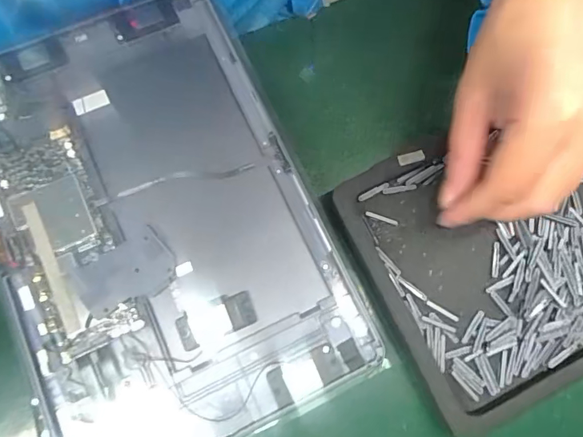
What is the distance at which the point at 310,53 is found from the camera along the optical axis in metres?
0.307

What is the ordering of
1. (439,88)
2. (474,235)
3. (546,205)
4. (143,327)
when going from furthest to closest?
(439,88) → (474,235) → (143,327) → (546,205)

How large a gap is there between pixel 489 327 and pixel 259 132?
0.173m

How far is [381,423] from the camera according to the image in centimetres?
26.4

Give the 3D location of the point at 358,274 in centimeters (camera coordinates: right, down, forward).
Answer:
(3.7, 3.1, 25.4)

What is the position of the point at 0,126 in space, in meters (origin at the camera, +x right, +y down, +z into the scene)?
(-0.167, -0.053, 0.258)

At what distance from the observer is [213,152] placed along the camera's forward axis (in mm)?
266

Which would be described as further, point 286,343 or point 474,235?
point 474,235

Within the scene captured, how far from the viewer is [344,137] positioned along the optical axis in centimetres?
29.5

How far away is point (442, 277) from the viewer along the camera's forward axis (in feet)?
0.877

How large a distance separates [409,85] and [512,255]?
0.131 m

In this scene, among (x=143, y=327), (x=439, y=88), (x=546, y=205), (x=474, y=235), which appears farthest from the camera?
(x=439, y=88)

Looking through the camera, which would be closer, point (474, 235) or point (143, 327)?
point (143, 327)

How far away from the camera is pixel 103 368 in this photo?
0.769ft

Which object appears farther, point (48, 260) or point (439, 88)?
point (439, 88)

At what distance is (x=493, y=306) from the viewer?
26.3 centimetres

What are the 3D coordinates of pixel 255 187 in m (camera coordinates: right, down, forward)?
(-0.021, -0.019, 0.262)

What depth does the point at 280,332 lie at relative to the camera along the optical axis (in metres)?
0.244

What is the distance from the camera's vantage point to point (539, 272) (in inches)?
10.45

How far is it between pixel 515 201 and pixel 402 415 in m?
0.137

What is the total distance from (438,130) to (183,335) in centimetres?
20.4

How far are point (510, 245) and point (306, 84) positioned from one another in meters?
0.165

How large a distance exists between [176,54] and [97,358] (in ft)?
0.595
